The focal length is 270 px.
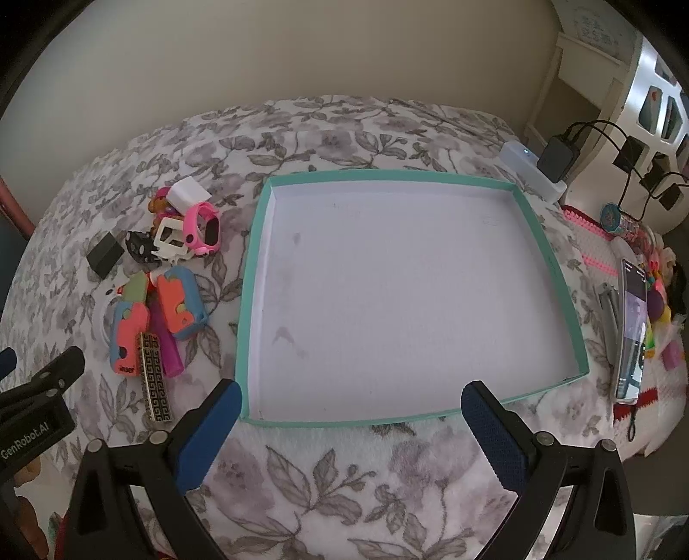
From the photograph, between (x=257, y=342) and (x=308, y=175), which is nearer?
(x=257, y=342)

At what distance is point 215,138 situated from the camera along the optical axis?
34.1 cm

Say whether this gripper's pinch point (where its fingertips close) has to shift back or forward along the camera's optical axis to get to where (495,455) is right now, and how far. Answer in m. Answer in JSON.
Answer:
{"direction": "back", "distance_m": 0.059}

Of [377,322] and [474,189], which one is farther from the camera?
[474,189]

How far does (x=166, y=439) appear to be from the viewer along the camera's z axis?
6.0 centimetres

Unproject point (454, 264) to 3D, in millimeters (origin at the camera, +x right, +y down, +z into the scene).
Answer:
(98, -37, 233)

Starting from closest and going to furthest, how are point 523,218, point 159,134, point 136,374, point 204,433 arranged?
point 204,433
point 136,374
point 523,218
point 159,134

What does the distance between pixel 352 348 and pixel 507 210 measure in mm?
250

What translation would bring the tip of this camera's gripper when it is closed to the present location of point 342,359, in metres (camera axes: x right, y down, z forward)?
(-0.006, 0.005, 0.069)

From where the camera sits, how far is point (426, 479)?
0.522ft

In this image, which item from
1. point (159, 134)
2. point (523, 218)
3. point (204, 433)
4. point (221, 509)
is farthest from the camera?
point (159, 134)

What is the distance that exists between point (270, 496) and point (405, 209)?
28.8 cm

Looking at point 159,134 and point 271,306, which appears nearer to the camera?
point 271,306

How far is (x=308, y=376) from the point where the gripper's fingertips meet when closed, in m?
0.07

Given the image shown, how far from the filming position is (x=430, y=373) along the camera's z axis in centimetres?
19.2

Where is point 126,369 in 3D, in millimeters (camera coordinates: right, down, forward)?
(-201, 59, 171)

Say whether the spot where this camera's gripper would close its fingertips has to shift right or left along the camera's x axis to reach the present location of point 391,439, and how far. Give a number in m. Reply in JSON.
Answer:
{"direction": "right", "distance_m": 0.030}

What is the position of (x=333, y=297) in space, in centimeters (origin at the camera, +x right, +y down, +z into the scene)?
(-1.3, -0.5, 21.9)

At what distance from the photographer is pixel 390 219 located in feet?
0.83

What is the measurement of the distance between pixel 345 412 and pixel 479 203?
264mm

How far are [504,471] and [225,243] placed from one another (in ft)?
0.93

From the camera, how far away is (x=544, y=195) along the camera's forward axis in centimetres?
28.5

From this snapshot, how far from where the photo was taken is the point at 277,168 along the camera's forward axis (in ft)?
0.97

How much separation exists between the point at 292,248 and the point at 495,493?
0.922ft

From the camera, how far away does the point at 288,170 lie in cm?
29.2

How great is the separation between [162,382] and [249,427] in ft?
0.29

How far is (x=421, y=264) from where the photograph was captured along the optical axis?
0.761ft
